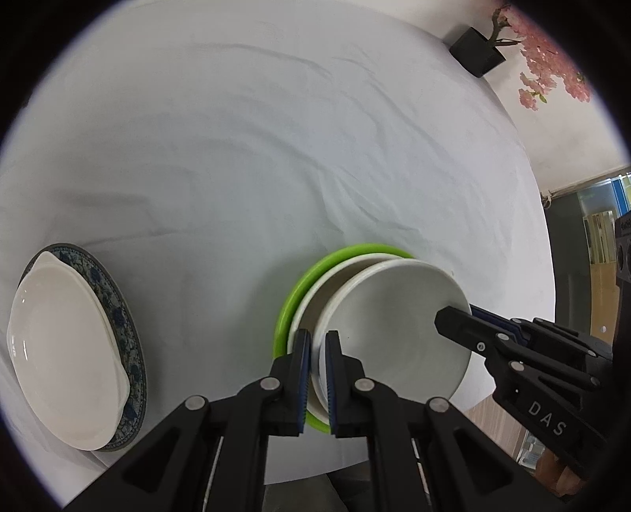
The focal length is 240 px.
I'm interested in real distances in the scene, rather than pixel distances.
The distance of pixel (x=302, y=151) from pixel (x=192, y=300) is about 15 cm.
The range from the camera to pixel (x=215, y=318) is 16 cm.
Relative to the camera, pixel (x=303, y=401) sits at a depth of 7 cm.
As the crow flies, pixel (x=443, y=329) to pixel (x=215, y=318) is 15 cm.
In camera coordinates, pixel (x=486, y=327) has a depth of 12 cm.
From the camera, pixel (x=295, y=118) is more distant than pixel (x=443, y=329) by 5 cm.
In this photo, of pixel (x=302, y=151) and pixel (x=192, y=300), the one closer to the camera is pixel (x=192, y=300).
